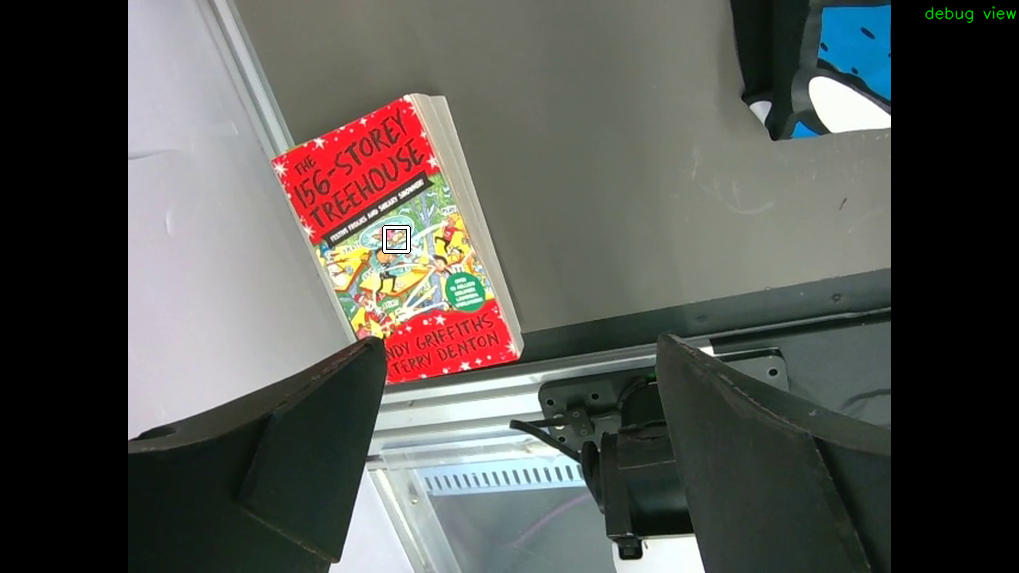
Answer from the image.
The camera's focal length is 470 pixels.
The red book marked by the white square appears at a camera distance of 34.0 centimeters.
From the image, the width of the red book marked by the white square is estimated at 13.2 centimeters.
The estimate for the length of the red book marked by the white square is 19.7 centimeters.
